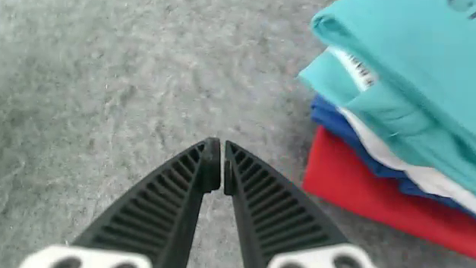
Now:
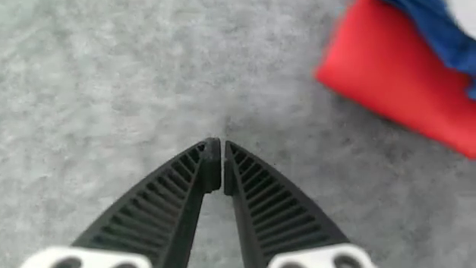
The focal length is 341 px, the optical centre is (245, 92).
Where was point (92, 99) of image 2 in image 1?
hidden
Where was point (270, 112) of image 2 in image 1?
hidden
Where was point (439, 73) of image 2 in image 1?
[375, 178]
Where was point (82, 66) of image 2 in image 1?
hidden
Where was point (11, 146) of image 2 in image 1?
hidden
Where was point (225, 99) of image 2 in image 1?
hidden
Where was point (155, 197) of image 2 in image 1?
on the gripper
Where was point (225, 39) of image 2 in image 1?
hidden
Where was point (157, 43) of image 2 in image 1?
hidden
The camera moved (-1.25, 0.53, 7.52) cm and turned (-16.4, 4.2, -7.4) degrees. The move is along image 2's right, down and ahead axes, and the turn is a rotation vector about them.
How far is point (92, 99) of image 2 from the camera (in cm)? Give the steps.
In image 1: hidden, so can't triangulate
Estimated depth ≈ 14.0 cm
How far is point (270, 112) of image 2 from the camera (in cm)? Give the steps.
In image 1: hidden, so can't triangulate
Estimated depth ≈ 14.1 cm
